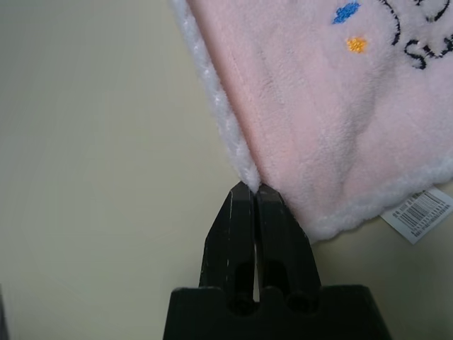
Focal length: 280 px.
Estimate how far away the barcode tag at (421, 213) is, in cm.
11.1
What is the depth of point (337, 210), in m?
0.114
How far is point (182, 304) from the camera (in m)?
0.062
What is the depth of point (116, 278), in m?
0.131
